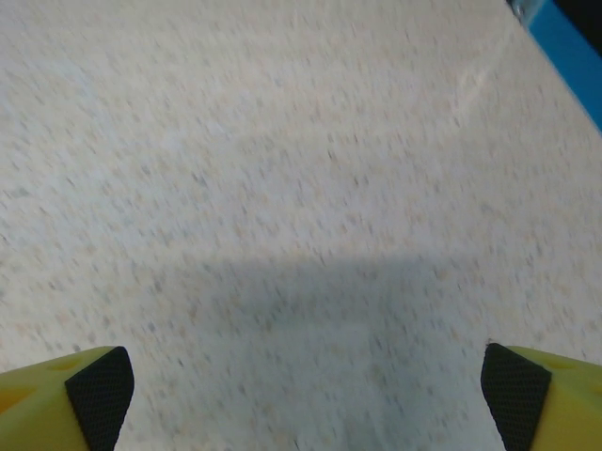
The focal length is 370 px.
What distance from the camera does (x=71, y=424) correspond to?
7.1 centimetres

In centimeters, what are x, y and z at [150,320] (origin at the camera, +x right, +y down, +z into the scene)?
(-7.3, 4.4, 17.6)

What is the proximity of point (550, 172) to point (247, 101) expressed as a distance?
218mm

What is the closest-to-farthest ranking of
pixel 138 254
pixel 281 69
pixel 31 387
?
1. pixel 31 387
2. pixel 138 254
3. pixel 281 69

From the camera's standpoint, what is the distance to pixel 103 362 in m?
0.08

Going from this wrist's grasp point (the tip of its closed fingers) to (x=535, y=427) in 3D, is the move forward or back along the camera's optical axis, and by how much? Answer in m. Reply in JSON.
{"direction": "back", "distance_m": 0.019}

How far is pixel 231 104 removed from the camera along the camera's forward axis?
0.853 ft

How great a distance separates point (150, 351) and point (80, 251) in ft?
0.23

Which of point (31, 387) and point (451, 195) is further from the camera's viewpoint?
point (451, 195)

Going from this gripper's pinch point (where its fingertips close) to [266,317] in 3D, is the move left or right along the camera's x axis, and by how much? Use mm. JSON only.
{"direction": "left", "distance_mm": 19}

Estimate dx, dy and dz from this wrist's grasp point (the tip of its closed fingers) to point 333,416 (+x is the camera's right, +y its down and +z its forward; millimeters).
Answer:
(12, 48, 68)

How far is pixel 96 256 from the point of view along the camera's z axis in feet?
0.63

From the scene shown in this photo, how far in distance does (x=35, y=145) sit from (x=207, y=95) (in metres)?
0.11

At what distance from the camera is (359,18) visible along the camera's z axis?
1.105ft

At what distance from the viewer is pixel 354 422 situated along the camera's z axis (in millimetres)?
161

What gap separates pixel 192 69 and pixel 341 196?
0.16 metres

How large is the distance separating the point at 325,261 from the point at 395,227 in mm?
49

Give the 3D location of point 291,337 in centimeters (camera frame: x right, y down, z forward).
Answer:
(-0.5, 5.3, 17.8)

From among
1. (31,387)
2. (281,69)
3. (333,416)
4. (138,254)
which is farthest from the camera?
(281,69)

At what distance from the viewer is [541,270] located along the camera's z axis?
0.692 feet

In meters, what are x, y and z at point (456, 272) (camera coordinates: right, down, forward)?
(0.086, 0.024, 0.205)

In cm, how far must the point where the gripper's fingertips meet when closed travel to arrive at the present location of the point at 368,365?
9.2

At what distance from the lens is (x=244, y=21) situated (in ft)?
1.04

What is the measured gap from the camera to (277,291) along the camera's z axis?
19.0 centimetres

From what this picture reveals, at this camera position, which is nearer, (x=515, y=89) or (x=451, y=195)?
(x=451, y=195)

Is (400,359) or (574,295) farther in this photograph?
(574,295)

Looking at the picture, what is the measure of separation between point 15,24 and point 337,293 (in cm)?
32.5
